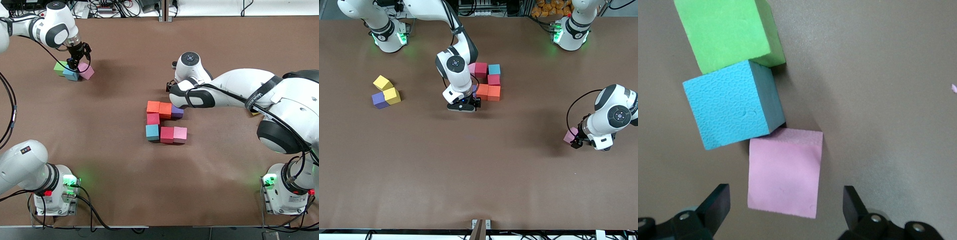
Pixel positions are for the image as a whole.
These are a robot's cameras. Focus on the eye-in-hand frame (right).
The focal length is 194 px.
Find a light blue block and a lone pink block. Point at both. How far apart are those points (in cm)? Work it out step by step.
Light blue block: at (732, 105), depth: about 15.2 cm
Lone pink block: at (785, 172), depth: about 15.7 cm
Offset in the image plane: about 6.8 cm
Depth offset = 15.7 - 15.2 = 0.5 cm
Distance = sqrt(offset in the image plane^2 + depth offset^2) = sqrt(6.8^2 + 0.5^2) = 6.8 cm
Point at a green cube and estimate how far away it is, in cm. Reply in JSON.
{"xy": [725, 32], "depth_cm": 14.5}
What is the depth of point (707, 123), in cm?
15.7
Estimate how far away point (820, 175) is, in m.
0.217
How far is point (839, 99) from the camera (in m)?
0.201
